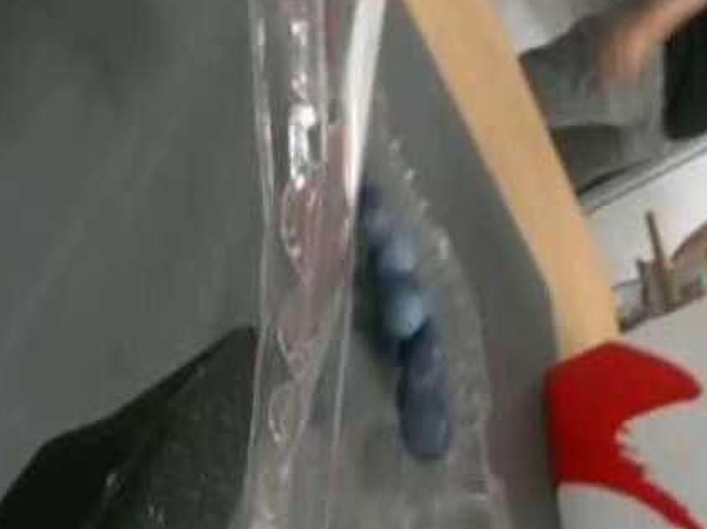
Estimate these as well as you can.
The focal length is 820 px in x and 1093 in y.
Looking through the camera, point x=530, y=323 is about 20.8 inches away.
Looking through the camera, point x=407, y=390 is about 12.5 inches away.
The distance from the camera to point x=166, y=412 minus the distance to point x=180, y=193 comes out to -5.4 inches.
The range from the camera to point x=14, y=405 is 6.7 inches.
